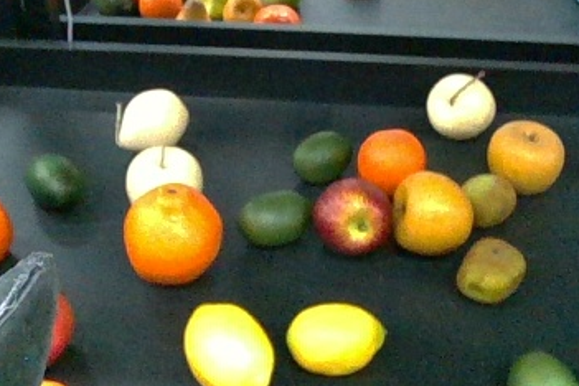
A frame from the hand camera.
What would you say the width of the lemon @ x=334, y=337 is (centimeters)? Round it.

6

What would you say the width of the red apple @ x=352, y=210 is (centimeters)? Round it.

8

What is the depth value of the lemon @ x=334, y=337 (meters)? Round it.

0.55

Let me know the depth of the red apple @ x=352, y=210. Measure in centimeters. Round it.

66

